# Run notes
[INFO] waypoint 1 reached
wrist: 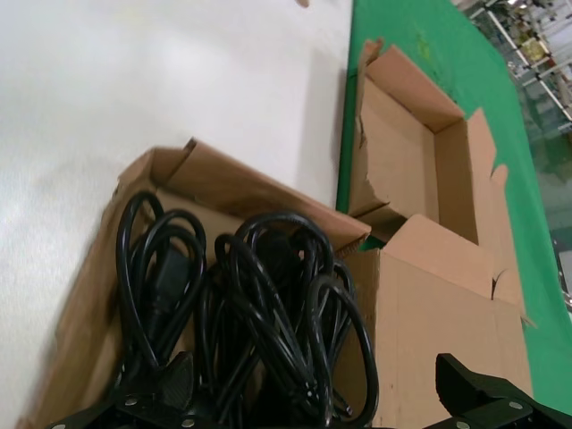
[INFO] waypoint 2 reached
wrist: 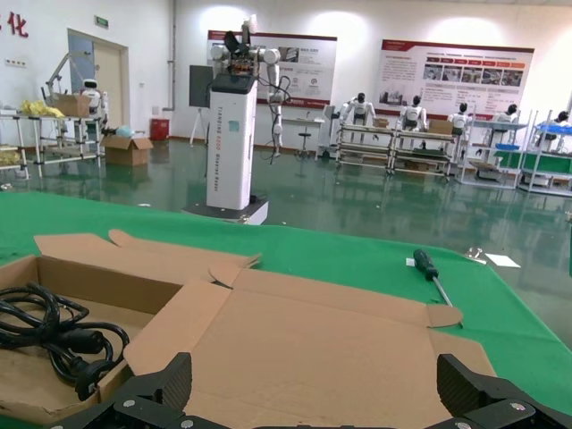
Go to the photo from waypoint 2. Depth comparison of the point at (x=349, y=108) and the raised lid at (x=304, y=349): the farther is the point at (x=349, y=108).
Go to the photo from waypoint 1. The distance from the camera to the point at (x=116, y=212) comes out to 21.6 cm.
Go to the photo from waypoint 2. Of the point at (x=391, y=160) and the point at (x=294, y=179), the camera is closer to the point at (x=294, y=179).
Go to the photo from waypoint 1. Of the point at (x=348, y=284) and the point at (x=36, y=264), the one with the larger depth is the point at (x=348, y=284).
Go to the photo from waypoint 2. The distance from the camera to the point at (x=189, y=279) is 48.1 cm.
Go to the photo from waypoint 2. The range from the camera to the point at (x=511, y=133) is 563.3 cm.
